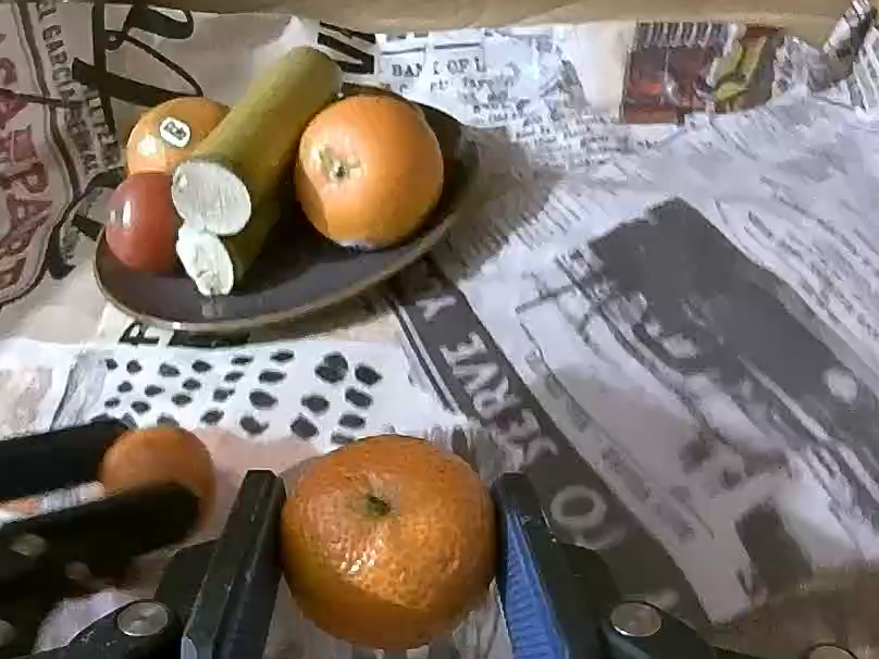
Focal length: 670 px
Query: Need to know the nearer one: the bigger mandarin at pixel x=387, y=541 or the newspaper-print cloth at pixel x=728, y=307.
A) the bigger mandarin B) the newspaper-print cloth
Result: A)
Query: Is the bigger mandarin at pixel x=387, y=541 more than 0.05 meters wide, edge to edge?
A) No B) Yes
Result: A)
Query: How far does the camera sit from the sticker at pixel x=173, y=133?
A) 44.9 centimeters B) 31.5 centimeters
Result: B)
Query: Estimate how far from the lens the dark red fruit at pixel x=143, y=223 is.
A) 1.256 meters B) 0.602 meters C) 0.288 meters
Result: C)
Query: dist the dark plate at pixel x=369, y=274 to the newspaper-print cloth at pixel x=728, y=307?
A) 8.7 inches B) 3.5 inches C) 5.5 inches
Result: C)
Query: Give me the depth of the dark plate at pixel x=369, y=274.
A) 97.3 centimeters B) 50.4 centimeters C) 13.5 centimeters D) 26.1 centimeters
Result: D)
